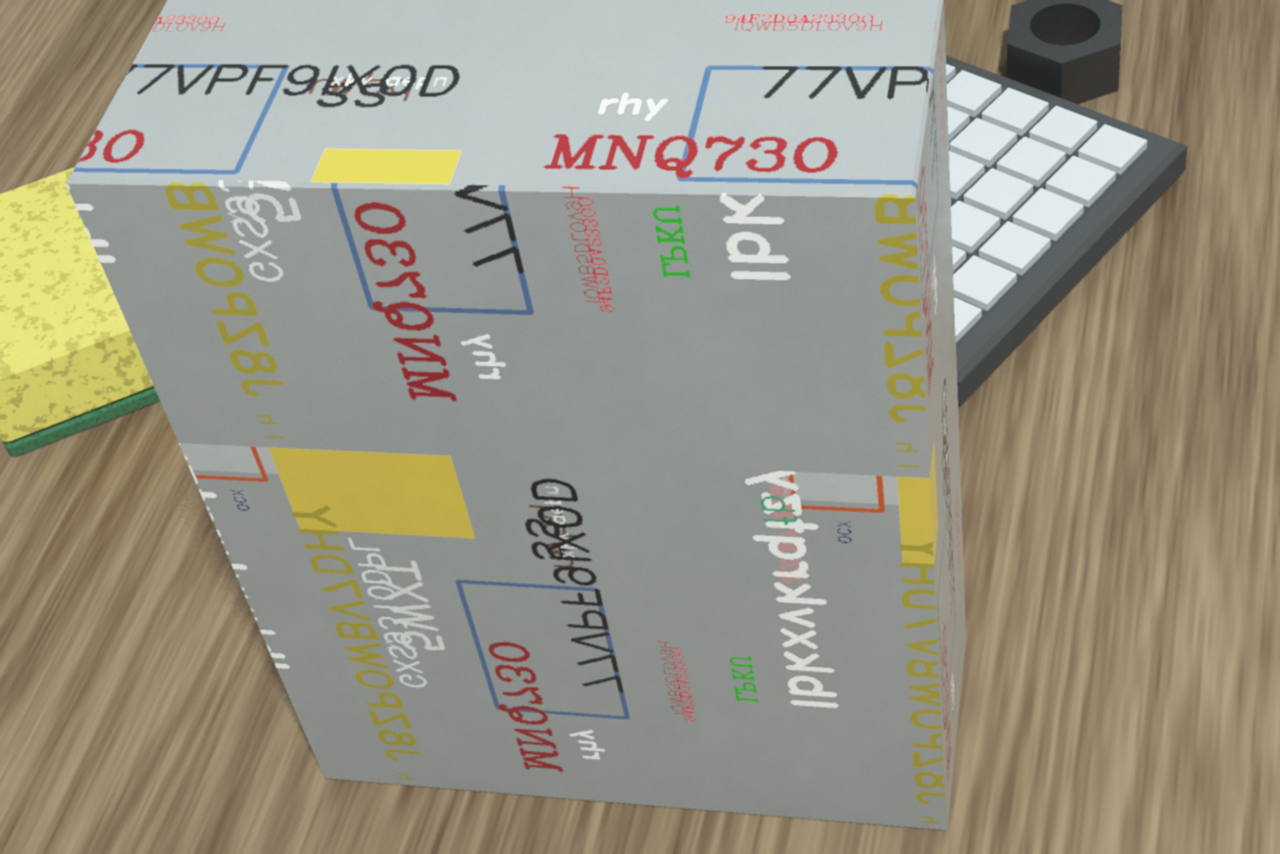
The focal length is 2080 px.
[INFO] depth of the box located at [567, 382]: 43 cm.
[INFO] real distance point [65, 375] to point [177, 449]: 4 cm.
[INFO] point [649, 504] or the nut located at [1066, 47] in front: Point [649, 504].
